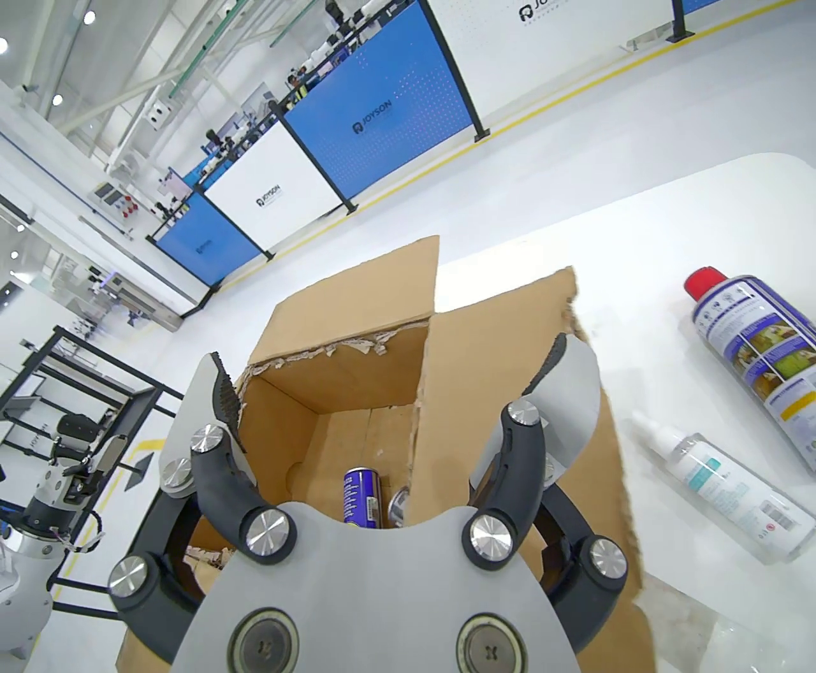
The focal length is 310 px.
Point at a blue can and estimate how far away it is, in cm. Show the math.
Location: (363, 494)
Opposite edges: (343, 498), (383, 498)
Apparent size = 383 − 343 = 40 px
Physical size ≈ 4.8 cm
Distance from the camera = focal length × physical size / apparent size = 310 × 4.8 / 40 = 37.2 cm
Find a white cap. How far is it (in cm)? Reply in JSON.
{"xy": [659, 435], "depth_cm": 24.5}
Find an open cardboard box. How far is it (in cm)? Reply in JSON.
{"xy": [496, 331], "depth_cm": 24.2}
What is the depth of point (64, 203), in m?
3.210
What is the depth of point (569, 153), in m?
1.779
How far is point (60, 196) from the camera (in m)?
3.196
